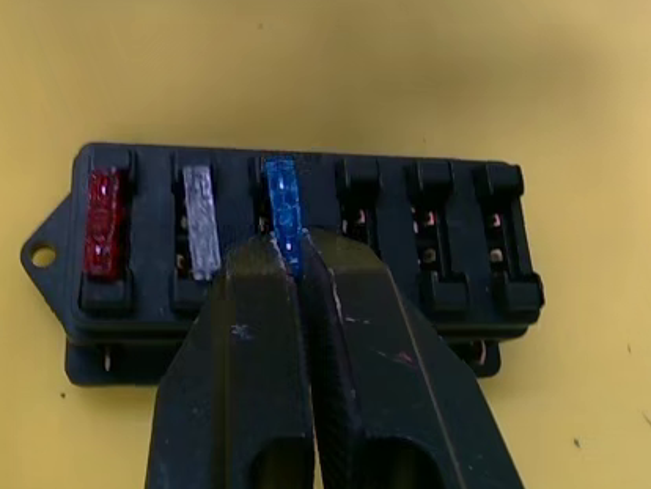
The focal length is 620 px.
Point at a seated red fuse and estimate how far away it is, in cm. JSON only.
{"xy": [104, 216], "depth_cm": 11.0}
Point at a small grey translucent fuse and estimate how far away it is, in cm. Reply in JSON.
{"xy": [202, 230], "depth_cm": 11.1}
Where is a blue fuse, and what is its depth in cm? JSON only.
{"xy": [279, 169], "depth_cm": 11.1}
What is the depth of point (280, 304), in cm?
7.2
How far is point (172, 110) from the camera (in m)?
0.137
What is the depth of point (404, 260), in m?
0.119
